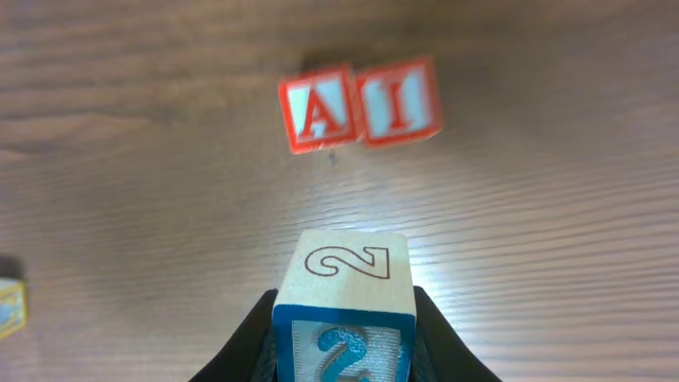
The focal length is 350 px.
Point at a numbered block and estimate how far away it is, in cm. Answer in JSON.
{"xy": [345, 298], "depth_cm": 7.2}
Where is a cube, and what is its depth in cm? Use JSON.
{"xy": [316, 94], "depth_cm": 13.8}
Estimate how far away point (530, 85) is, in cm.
15.3
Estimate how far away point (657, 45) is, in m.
0.144
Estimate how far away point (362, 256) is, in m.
0.085
